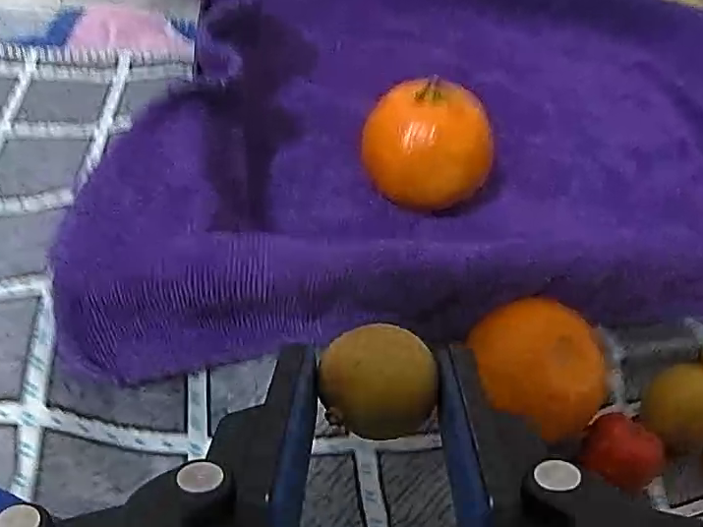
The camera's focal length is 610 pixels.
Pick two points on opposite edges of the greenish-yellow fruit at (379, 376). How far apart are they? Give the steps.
True size: about 2.3 cm
Edge pixels: (379, 323), (379, 440)
Size in pixels = 440 - 323 = 117 px
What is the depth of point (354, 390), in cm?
10.9
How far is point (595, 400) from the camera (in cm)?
14.6
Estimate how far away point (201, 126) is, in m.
0.166
